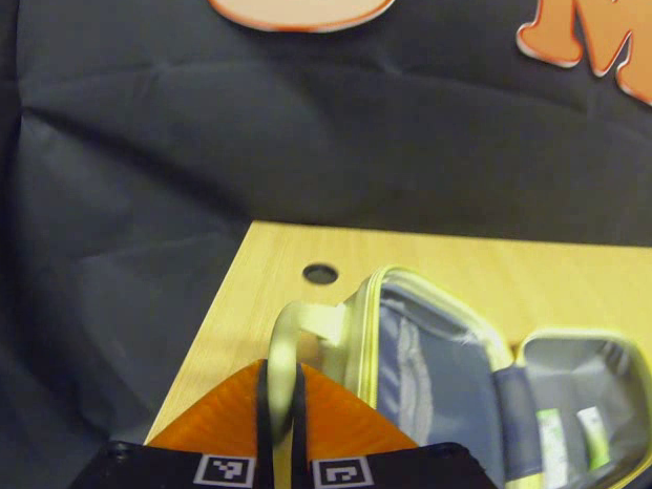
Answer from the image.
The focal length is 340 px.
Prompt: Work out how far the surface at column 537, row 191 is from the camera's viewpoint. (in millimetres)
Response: 537 mm

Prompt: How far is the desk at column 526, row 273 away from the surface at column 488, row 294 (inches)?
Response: 5.0 in

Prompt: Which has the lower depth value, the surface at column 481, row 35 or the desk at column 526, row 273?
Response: the surface at column 481, row 35

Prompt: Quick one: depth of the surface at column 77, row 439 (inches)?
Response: 19.6 in

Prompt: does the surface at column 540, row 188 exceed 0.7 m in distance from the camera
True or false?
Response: false

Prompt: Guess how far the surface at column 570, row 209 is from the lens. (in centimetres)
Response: 55.3 cm

